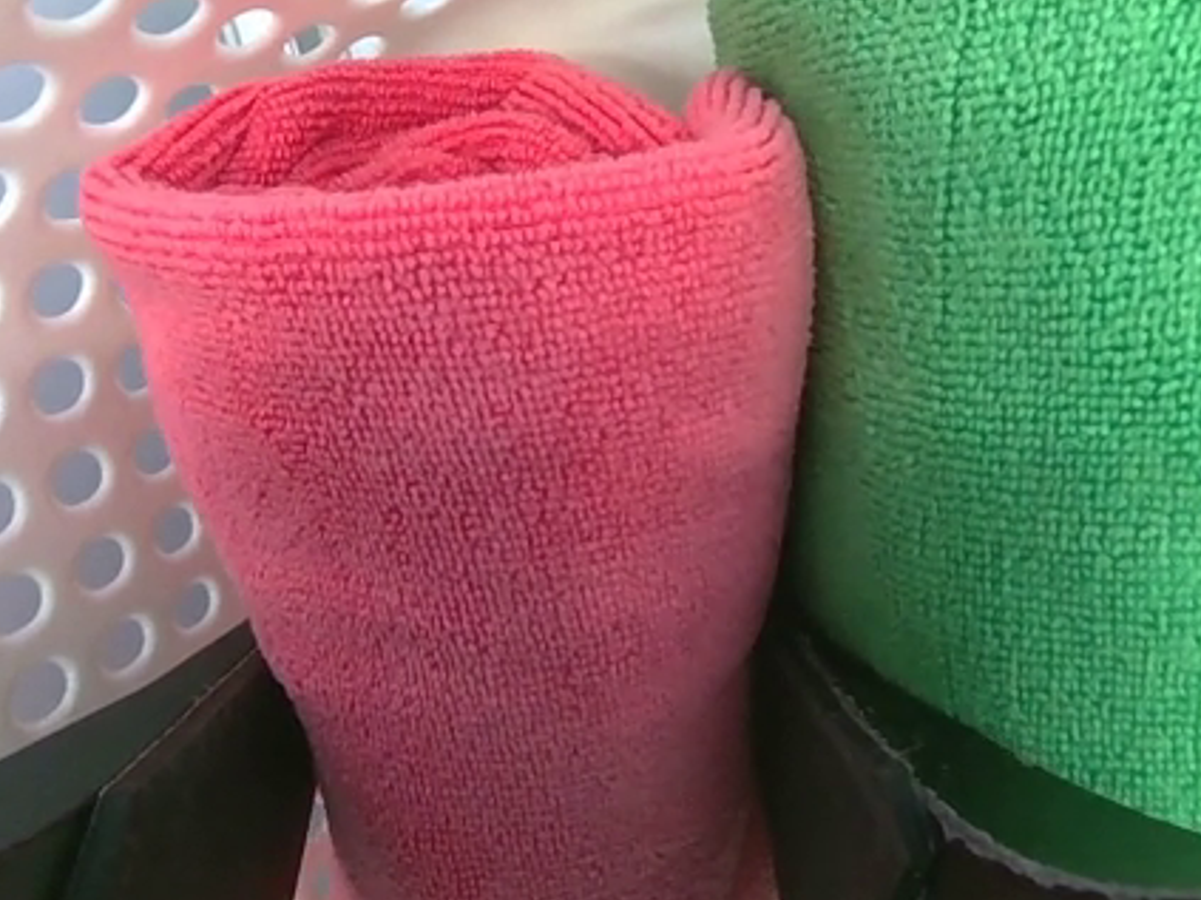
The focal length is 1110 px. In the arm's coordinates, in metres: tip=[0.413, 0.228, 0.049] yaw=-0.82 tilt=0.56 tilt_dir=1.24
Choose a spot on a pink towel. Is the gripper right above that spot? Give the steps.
Pink towel: pixel (475, 308)
Going straight down, the gripper lands at: (536, 614)
Offset right in the image ≈ 0.014 m (as if seen from straight overhead; perspective puts the point's pixel left of the landing spot)
Offset up in the image ≈ 0.056 m
Image right, in the arm's axes = (cos(yaw), sin(yaw)) = (cos(-0.82), sin(-0.82)) = (0.682, -0.731)
Image up, in the arm's axes = (-sin(yaw), cos(yaw)) = (0.731, 0.682)
Move = offset right × image right + offset up × image up = 0.014 × (0.682, -0.731) + 0.056 × (0.731, 0.682) = (0.050, 0.028) m
New position = tip + move = (0.413, 0.228) + (0.050, 0.028) = (0.463, 0.256) m
Distance to move = √(0.050² + 0.028²) = 0.057 m
Lined up (within 0.02 m)? 0.057 ≥ 0.02, so no
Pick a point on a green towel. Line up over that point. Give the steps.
Green towel: pixel (1142, 123)
Going straight down, the gripper lands at: (536, 614)
Offset right in the image ≈ 0.058 m
Offset up in the image ≈ 0.068 m
Image right, in the arm's axes = (cos(yaw), sin(yaw)) = (cos(-0.82), sin(-0.82)) = (0.682, -0.731)
Image up, in the arm's axes = (-sin(yaw), cos(yaw)) = (0.731, 0.682)
Move = offset right × image right + offset up × image up = 0.058 × (0.682, -0.731) + 0.068 × (0.731, 0.682) = (0.089, 0.004) m
New position = tip + move = (0.413, 0.228) + (0.089, 0.004) = (0.502, 0.232) m
Distance to move = √(0.089² + 0.004²) = 0.089 m
Lined up to begin with (within 0.02 m)? 0.089 ≥ 0.02, so no
